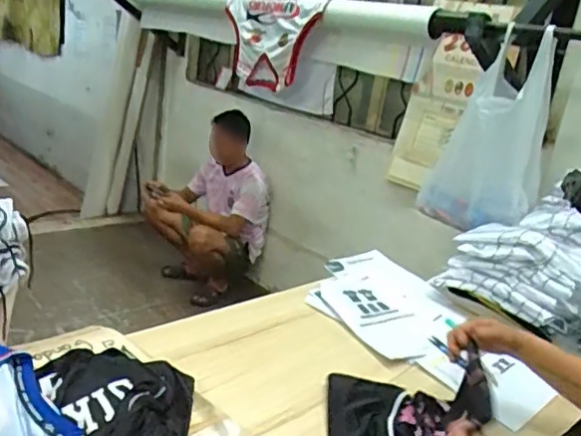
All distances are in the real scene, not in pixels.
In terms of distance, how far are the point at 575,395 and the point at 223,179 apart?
1.986 metres

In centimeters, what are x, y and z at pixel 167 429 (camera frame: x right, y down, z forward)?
(-17.2, 29.6, 80.7)

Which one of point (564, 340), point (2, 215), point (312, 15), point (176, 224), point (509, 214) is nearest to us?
point (2, 215)

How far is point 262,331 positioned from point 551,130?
1090 millimetres

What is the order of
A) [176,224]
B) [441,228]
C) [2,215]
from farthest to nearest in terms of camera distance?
[176,224] → [441,228] → [2,215]

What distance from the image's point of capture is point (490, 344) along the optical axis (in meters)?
1.010

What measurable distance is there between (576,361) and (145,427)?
715 mm

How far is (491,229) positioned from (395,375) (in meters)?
0.457

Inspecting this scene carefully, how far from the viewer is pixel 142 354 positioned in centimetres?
100.1

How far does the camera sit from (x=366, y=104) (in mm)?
2400

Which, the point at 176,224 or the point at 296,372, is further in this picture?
the point at 176,224

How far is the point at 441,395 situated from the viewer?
3.437 ft

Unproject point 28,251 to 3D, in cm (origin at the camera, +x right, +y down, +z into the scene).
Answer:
(-48.4, 6.2, 105.7)

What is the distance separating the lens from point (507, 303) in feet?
4.174

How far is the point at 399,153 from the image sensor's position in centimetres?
210.1

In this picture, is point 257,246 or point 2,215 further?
point 257,246

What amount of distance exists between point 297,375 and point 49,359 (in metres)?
0.421

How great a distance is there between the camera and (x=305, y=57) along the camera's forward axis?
1.938 metres

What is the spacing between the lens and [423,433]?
3.069 feet

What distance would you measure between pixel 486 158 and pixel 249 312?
72.6cm

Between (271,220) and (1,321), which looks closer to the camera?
(1,321)

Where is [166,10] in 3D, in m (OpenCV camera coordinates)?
(-0.584, -0.982, 2.702)

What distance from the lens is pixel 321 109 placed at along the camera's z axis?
82.94 inches
